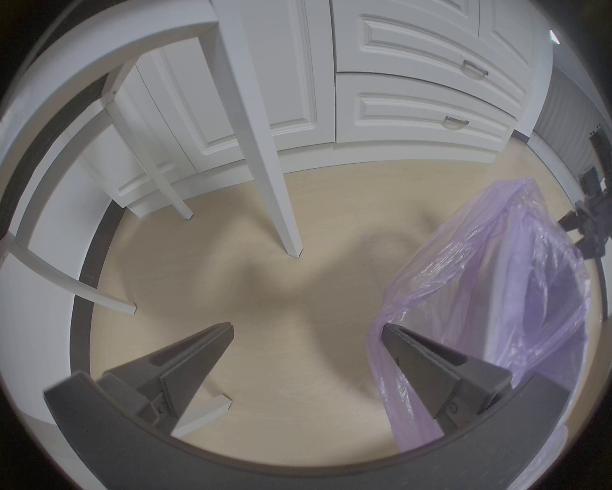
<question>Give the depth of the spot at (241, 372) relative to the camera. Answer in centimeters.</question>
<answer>I'd estimate 24.3 centimeters.</answer>
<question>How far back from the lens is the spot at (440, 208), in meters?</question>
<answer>It's about 0.363 meters away.</answer>
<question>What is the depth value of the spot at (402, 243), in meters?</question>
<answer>0.332 meters, roughly.</answer>
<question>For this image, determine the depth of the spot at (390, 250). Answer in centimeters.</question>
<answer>Somewhere near 32.8 centimeters.</answer>
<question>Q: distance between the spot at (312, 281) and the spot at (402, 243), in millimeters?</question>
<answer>They're about 214 millimeters apart.</answer>
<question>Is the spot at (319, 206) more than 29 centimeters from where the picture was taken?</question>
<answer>Yes.</answer>
